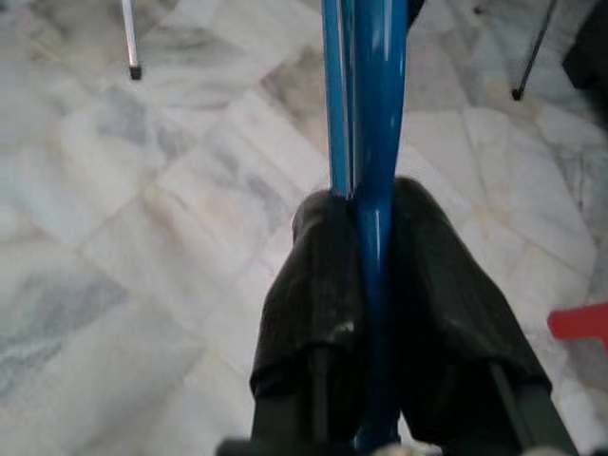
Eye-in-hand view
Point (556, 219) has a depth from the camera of 96.7 cm.
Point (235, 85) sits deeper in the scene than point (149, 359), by 33.0 cm.
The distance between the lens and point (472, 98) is 113.7 cm.
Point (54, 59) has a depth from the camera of 95.7 cm.
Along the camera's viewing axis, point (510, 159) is 104.1 cm out.
